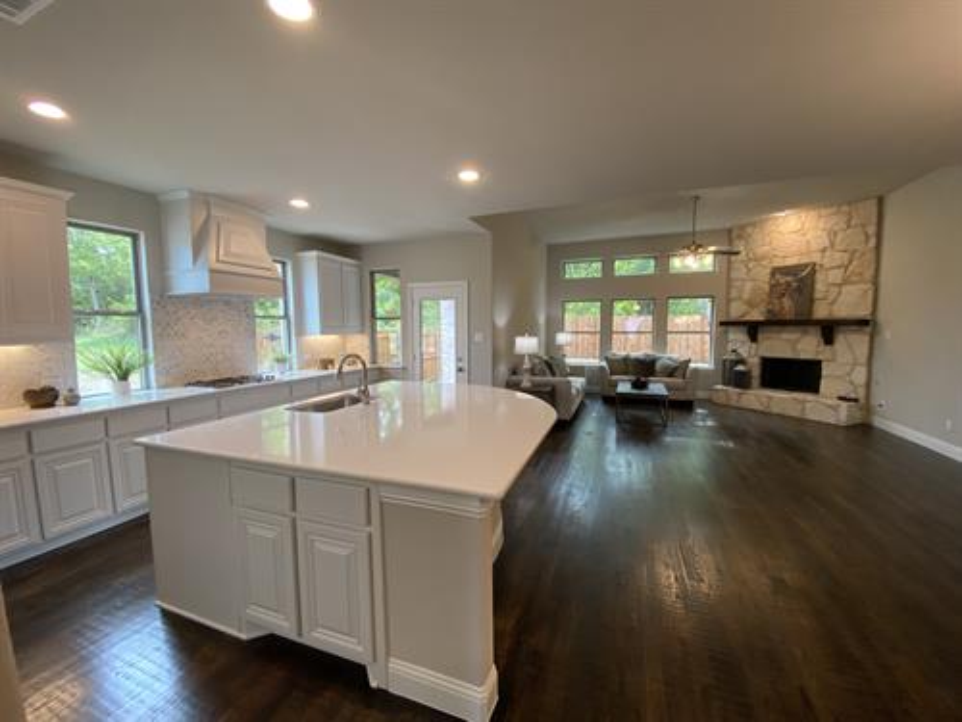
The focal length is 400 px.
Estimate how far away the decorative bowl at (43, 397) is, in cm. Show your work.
Opposite edges: (23, 399), (59, 395)
Physical size ≈ 25.9 cm
Size in the image = √((59 - 23)² + (399 - 395)²) = 36 px
Distance from the camera = focal length × physical size / size in the image = 400 × 25.9 / 36 = 287.8 cm
